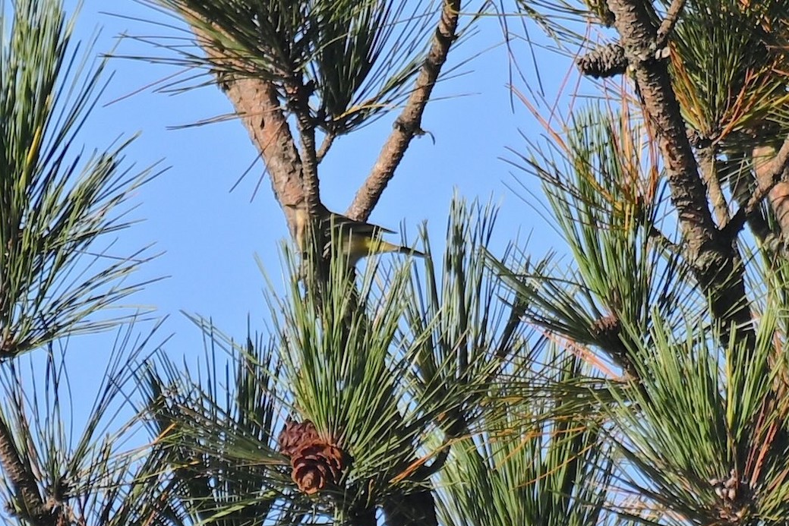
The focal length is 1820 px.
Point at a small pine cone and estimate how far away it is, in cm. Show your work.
Location: (318, 466)
Edge pixels: (295, 482), (342, 450)
Size in pixels = sqrt((342 - 295)^2 + (482 - 450)^2) = 57 px
Real size ≈ 4.5 cm
Distance from the camera = focal length * real size / size in pixels = 1820 * 4.5 / 57 = 143.7 cm
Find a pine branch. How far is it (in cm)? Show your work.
Location: (268, 133)
Edge pixels: (186, 8), (314, 222)
Size in pixels = sqrt((314 - 186)^2 + (222 - 8)^2) = 249 px
Real size ≈ 22.6 cm
Distance from the camera = focal length * real size / size in pixels = 1820 * 22.6 / 249 = 165.2 cm
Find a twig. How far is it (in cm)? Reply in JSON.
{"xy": [762, 185], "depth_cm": 153.4}
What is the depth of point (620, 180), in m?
1.549
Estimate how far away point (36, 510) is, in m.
1.484
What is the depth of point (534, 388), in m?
1.501
